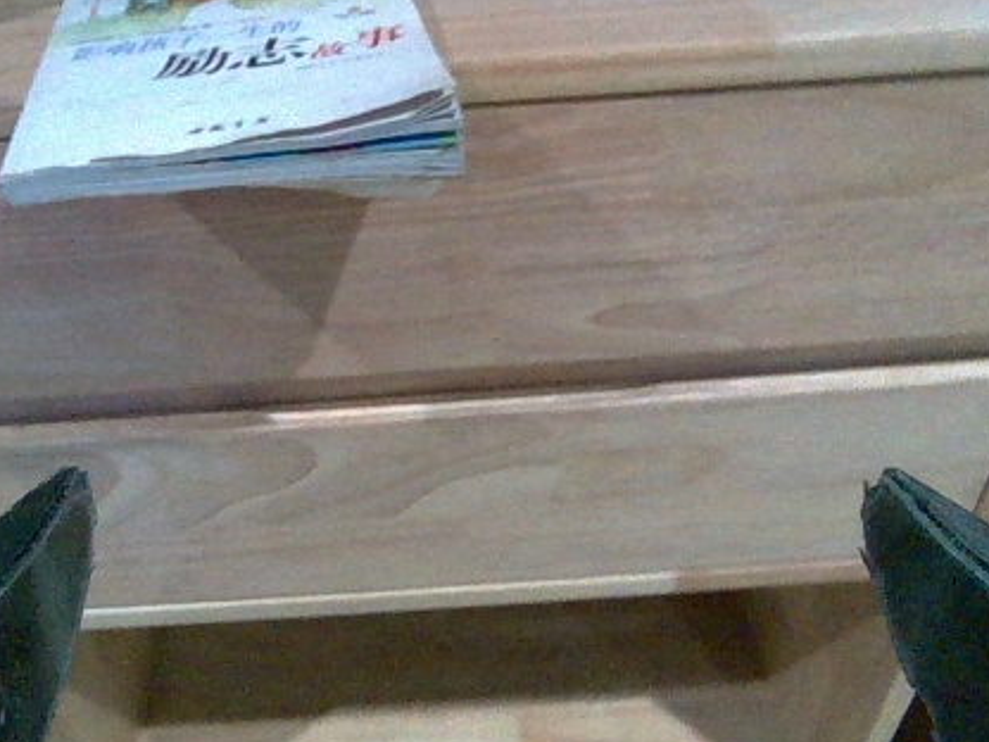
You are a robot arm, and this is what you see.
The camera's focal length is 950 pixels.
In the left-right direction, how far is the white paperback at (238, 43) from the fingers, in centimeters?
My estimate is 6.4 cm left.

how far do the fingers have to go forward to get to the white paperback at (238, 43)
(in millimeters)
About 259 mm, forward only.

